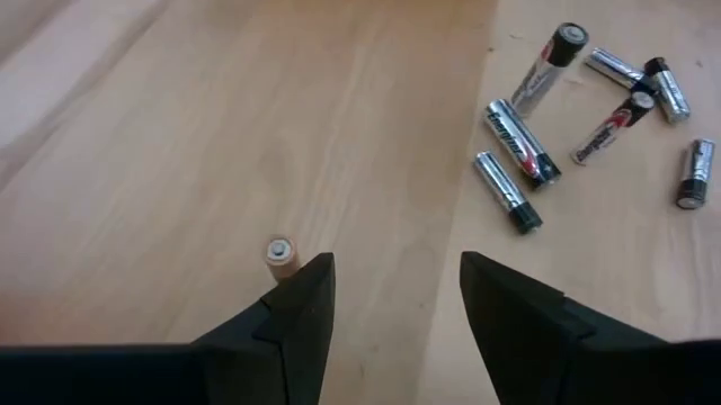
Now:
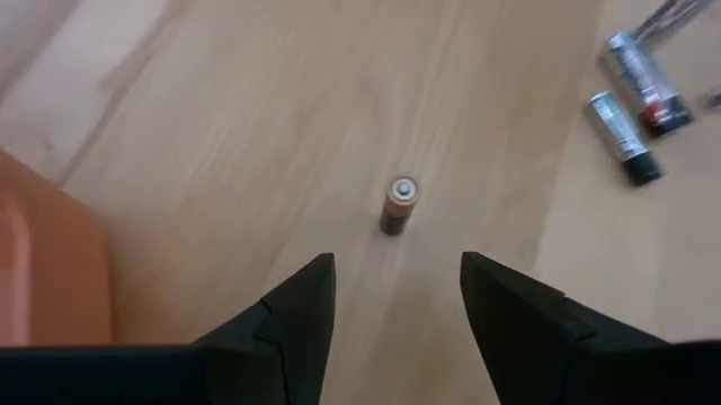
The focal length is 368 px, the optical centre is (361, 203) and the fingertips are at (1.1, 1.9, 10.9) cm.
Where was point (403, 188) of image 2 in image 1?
[277, 249]
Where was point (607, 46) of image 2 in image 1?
[488, 111]
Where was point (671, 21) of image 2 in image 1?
[533, 92]
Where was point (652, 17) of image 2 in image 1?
[520, 87]
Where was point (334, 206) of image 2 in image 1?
[234, 267]
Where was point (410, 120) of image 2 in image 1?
[312, 180]
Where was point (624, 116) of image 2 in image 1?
[506, 171]
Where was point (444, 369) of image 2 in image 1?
out of view
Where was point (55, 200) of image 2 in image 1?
out of view
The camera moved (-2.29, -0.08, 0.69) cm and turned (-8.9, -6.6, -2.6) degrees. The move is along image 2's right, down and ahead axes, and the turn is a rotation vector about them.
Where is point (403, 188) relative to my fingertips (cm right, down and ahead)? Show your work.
Match in image 1: (277, 249)
Lens distortion: small
Corrected for the turn = (277, 249) rotated by (8.9, 6.6, 2.6) degrees = (320, 188)
Parallax in x = 320 - 403 = -83 px
Pixels from centre = 320 - 361 = -41 px
Depth = (focal length × move right - pixels from centre × move ahead) / parallax = (368 × (-2.29) - (-41) × 0.69) / (-83) = (-842.72 - (-28.29)) / (-83) = -814.43 / (-83) = 9.8 cm
Right of the camera = (x - centre x) × depth / focal length = (403 - 361) × 9.8 / 368 = 1.1 cm
Down from the camera = (y - centre y) × depth / focal length = (188 - 203) × 9.8 / 368 = -0.4 cm
From the fingertips = (right, down, depth) - fingertips = (1.1, -0.4, 9.8) - (1.1, 1.9, 10.9) = (0.0, -2.3, -1.1) cm
Is that point where the fingertips would close? no
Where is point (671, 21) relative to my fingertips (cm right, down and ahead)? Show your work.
Match in image 1: (533, 92)
Lens distortion: small
Corrected for the turn = (533, 92) rotated by (8.9, 6.6, 2.6) degrees = (608, 26)
Parallax in x = 608 - 671 = -63 px
Pixels from centre = 608 - 361 = 247 px
Depth = (focal length × move right - pixels from centre × move ahead) / parallax = (368 × (-2.29) - 247 × 0.69) / (-63) = (-842.72 - 170.43) / (-63) = -1013.15 / (-63) = 16.1 cm
Right of the camera ≈ 13.8 cm
Down from the camera ≈ -8.1 cm
From the fingertips = (right, down, depth) - fingertips = (13.8, -8.1, 16.1) - (1.1, 1.9, 10.9) = (12.7, -10.0, 5.2) cm
Is that point where the fingertips would close? no
